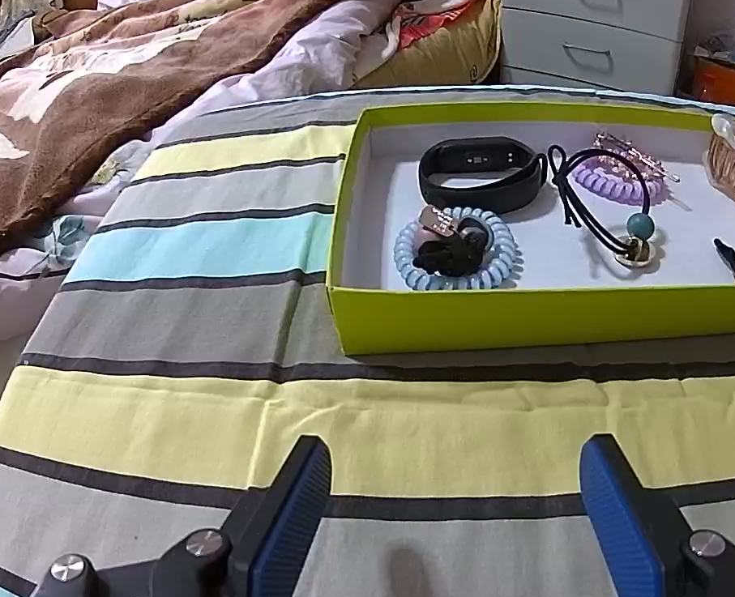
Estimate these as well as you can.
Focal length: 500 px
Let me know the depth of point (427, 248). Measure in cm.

19.0cm

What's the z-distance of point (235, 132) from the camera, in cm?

34.3cm

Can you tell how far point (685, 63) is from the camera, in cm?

93.0cm

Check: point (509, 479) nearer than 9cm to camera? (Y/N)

N

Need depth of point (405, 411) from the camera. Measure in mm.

166mm

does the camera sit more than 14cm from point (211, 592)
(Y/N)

N

